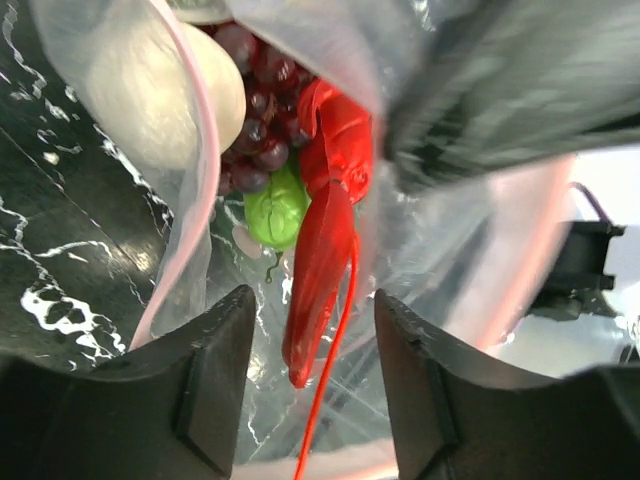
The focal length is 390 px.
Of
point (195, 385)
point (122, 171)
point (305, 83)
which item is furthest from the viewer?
point (122, 171)

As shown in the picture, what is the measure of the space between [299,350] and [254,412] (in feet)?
0.63

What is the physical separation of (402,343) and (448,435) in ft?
0.11

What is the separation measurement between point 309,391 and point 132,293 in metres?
0.17

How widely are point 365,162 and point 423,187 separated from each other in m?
0.14

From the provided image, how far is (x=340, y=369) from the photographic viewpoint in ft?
1.19

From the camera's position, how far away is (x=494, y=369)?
7.2cm

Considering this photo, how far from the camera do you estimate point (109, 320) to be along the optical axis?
0.26 m

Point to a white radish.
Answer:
(150, 90)

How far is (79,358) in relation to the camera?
0.818ft

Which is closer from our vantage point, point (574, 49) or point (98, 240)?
point (574, 49)

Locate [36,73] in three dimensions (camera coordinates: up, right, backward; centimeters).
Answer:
(10.6, -17.8, -24.0)

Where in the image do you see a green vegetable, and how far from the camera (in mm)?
(275, 205), 240 mm

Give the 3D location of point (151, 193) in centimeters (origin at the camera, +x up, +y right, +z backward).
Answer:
(3.5, -12.0, -27.5)

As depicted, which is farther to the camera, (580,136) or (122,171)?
(122,171)

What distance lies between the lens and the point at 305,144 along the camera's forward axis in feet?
0.65

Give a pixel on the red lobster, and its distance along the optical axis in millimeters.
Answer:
(325, 230), 156 millimeters

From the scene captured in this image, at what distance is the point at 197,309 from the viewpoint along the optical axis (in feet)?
0.94

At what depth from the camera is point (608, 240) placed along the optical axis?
326mm

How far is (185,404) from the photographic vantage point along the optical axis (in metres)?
0.07
